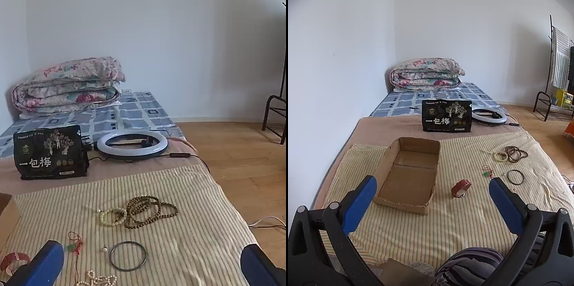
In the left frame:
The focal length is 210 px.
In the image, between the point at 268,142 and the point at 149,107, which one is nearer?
the point at 149,107

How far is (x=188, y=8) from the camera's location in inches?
61.34

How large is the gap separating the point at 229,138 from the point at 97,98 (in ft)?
3.557

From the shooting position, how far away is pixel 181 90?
1.877m

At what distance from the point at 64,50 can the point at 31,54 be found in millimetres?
292

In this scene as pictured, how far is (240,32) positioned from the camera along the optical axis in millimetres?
1668

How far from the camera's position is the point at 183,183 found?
558 mm

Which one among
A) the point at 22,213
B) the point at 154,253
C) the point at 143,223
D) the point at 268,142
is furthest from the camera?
the point at 268,142

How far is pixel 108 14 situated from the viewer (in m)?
1.518

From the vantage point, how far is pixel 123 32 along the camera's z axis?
1598 millimetres

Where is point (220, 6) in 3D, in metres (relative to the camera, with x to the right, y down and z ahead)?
(0.658, -1.271, 1.553)

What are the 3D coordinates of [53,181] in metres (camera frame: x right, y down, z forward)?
(-0.270, 0.108, 0.597)

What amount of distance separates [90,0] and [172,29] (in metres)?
0.722

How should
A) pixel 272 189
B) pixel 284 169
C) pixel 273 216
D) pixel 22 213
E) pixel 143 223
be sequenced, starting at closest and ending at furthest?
pixel 143 223
pixel 22 213
pixel 273 216
pixel 272 189
pixel 284 169

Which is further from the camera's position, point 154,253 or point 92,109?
point 92,109

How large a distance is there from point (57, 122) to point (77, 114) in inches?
6.06

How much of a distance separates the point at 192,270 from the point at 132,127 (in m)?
0.744

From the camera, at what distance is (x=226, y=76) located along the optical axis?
6.079 ft

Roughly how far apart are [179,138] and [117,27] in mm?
1233

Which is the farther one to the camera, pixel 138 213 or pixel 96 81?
pixel 96 81

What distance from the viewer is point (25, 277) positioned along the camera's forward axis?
6.4cm

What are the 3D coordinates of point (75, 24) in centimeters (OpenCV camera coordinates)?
(-55.0, -99.4, 150.9)

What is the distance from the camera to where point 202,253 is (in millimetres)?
352
